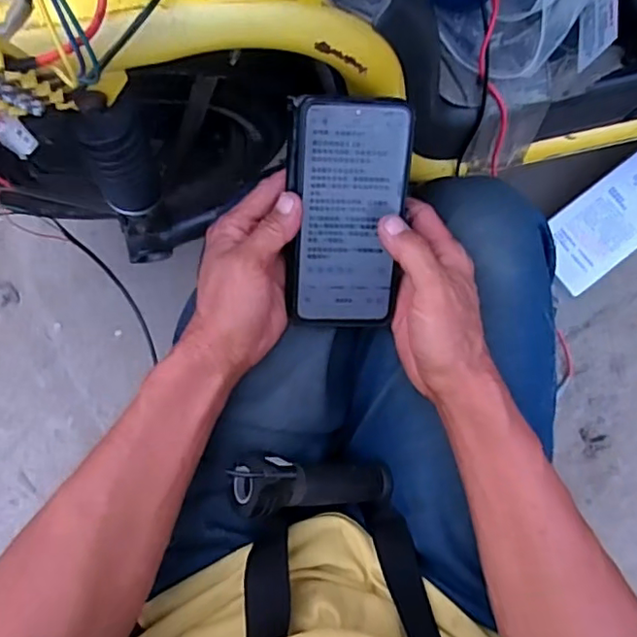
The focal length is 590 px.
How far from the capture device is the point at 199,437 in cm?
40.0

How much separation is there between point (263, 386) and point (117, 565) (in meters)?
0.159

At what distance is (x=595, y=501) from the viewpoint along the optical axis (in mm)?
825

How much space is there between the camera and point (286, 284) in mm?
442

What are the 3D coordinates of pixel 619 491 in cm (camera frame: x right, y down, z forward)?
(42.3, 24.4, 82.5)

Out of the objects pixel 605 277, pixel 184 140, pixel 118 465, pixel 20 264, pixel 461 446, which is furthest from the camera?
pixel 20 264

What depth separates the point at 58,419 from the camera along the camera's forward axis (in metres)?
0.874

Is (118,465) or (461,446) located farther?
(461,446)

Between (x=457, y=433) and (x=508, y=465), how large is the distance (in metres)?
0.039

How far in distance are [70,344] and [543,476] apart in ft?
2.377

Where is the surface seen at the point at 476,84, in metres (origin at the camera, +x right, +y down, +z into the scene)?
(0.135, -0.200, 0.503)

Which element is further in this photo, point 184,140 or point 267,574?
point 184,140

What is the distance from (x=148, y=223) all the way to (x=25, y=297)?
15.08 inches

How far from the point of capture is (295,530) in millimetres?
461

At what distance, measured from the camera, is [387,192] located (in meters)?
0.410

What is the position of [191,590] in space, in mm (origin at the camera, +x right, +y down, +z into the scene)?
(-94, 202, 436)

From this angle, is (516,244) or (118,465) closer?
(118,465)

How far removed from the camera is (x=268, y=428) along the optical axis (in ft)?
1.496

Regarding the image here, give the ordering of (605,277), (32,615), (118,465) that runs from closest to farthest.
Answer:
(32,615) < (118,465) < (605,277)

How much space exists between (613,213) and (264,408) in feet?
1.967

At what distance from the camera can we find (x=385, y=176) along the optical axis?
0.406 m

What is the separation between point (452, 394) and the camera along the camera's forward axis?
394 mm

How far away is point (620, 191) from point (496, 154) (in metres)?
0.327
